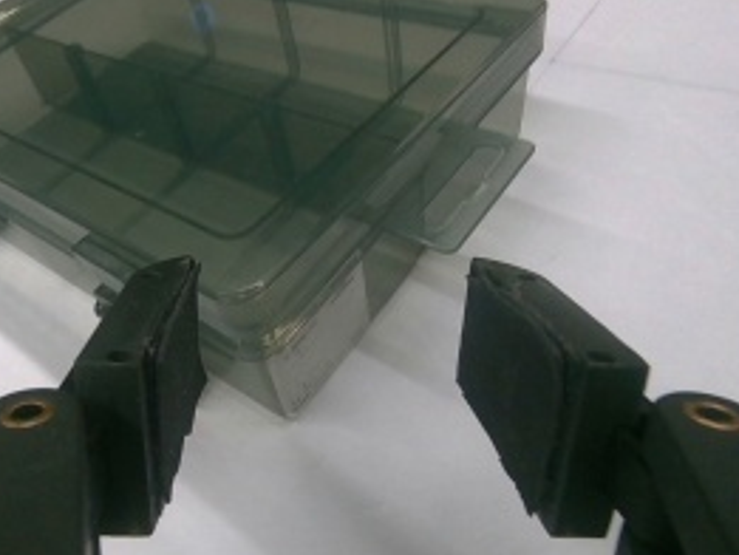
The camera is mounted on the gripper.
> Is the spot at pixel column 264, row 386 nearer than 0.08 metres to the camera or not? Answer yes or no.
no
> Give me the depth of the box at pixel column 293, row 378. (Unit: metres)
approx. 0.143 metres
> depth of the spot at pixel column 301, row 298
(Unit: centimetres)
approx. 12.8 centimetres
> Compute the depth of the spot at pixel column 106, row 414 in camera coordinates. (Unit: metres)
approx. 0.069 metres
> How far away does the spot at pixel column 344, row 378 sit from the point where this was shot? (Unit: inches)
approx. 6.3 inches
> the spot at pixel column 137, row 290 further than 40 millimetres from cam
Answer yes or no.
yes
